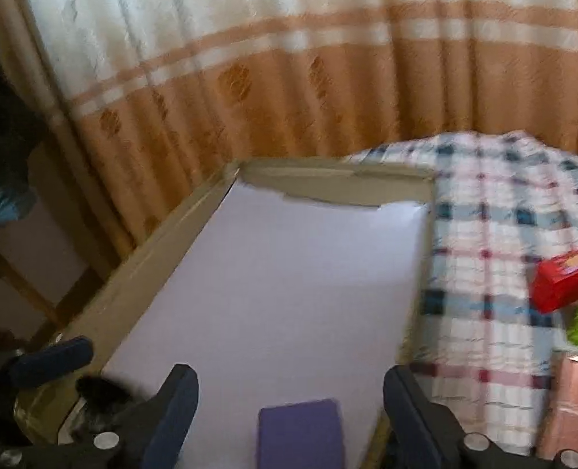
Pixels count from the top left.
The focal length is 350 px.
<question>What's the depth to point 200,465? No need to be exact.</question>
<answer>roughly 15 cm</answer>
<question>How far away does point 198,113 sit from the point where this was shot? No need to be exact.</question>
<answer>roughly 75 cm</answer>
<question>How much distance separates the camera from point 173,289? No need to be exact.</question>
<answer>roughly 26 cm</answer>
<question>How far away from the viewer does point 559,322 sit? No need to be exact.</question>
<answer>roughly 18 cm</answer>
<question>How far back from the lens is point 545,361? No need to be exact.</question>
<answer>roughly 16 cm</answer>
